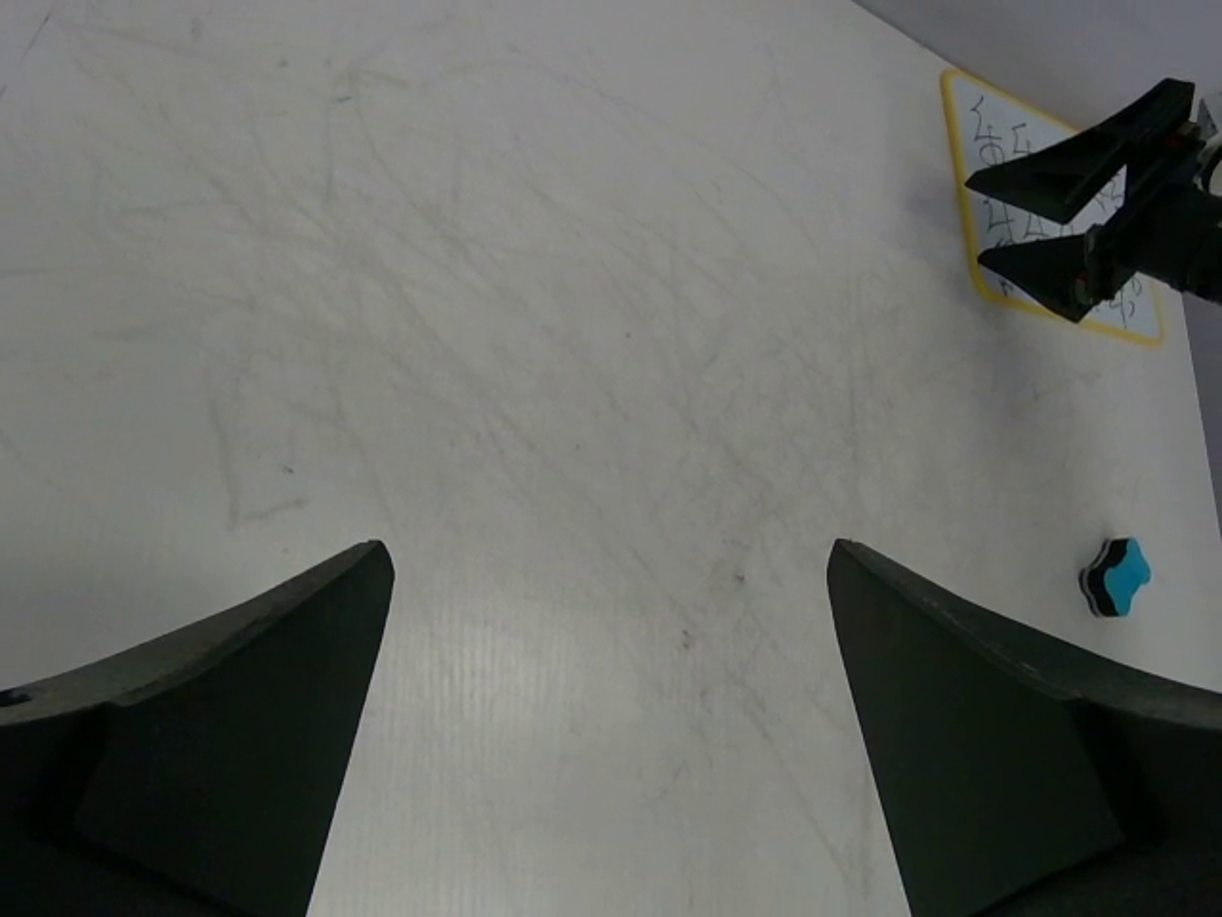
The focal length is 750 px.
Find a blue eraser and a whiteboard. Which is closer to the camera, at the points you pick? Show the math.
Blue eraser: pixel (1110, 583), depth ~ 56.9 cm
Whiteboard: pixel (995, 128), depth ~ 64.4 cm
Depths: 56.9 < 64.4
Closer: blue eraser
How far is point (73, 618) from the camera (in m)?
0.264
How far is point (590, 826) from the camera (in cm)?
34.4
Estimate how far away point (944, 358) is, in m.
0.544
